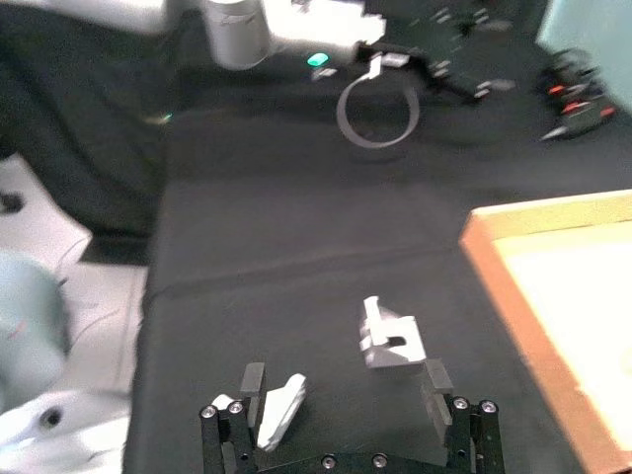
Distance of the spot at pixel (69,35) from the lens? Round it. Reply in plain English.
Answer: The range from the camera to the spot at pixel (69,35) is 81 cm.
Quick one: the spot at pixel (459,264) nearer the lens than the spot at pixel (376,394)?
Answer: No.
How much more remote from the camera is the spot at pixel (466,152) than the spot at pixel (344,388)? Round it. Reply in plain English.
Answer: The camera's distance to the spot at pixel (466,152) is greater than its distance to the spot at pixel (344,388) by 18 cm.
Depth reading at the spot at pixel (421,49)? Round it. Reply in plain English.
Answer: The spot at pixel (421,49) is at a depth of 36 cm.
